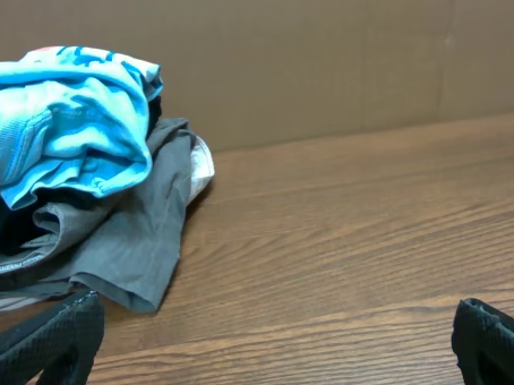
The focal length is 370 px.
The grey garment near (122, 261) is located 25.4 centimeters from the end effector's fingertips.
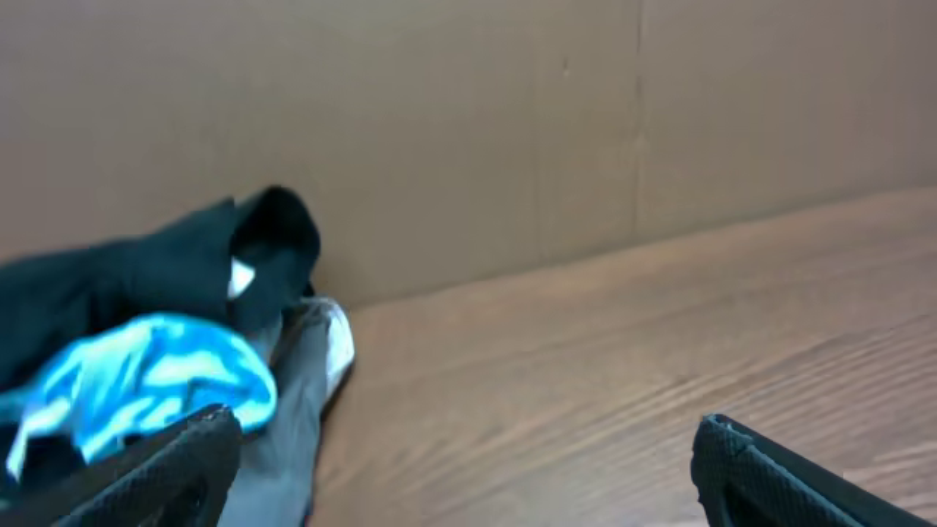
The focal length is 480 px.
The blue garment near (138, 375) is located 28.0 centimeters from the end effector's fingertips.
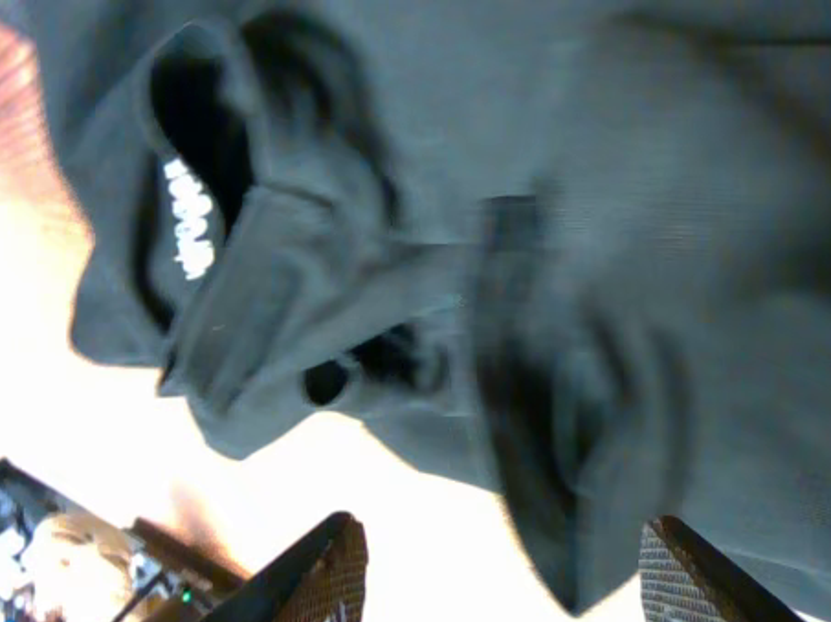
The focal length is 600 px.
The black garment near (753, 299) is located 7.1 centimeters from the end effector's fingertips.
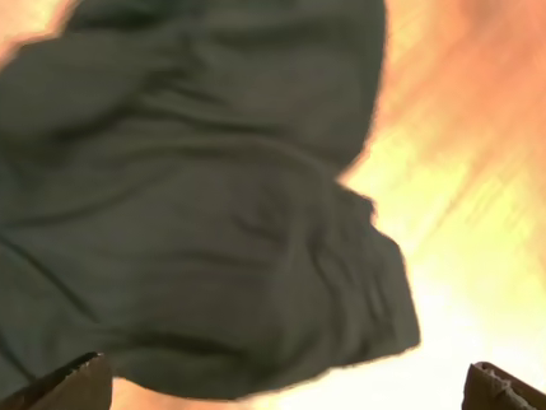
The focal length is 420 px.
The black garment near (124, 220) is located 25.9 centimeters from the end effector's fingertips.
